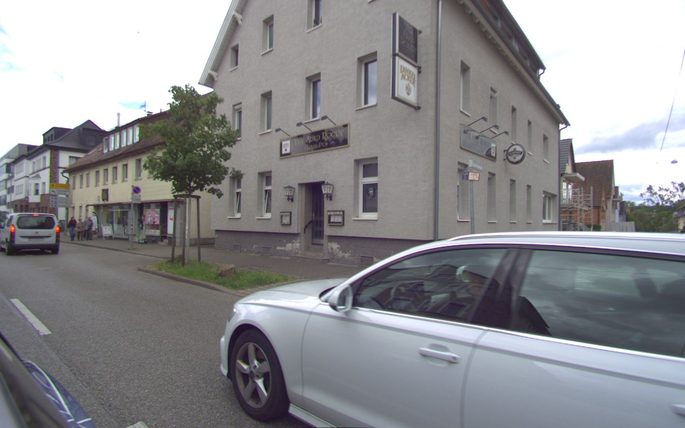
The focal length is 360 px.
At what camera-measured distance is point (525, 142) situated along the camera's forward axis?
17.0 metres

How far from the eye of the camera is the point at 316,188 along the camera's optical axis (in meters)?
13.1

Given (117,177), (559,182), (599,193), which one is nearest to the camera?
(559,182)

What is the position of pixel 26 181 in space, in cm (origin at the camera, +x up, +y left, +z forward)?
(415, 4250, 4876)

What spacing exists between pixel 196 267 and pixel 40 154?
4577 centimetres

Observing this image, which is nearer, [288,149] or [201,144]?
[201,144]

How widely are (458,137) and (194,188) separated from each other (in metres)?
8.50

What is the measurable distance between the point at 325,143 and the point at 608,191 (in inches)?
2529

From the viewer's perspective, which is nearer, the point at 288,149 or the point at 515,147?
the point at 288,149

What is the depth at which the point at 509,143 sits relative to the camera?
49.3 ft

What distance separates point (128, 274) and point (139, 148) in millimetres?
14801

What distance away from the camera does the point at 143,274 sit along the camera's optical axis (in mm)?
9925

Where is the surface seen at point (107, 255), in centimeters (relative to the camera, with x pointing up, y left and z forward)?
(-181, 991, 1535)

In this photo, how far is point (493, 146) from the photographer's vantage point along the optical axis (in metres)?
13.4

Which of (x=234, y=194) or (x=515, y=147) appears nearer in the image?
(x=515, y=147)

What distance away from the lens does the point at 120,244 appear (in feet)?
71.5

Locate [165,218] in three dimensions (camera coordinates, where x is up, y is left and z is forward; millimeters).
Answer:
(-315, 10371, 21515)

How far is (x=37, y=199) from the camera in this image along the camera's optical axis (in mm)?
42163

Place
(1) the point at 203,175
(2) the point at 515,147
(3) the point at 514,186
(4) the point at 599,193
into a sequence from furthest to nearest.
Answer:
(4) the point at 599,193
(3) the point at 514,186
(2) the point at 515,147
(1) the point at 203,175

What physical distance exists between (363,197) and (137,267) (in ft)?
24.9

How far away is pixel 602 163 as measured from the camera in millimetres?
62240

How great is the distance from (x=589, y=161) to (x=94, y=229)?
7440cm

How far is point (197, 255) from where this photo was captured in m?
14.2
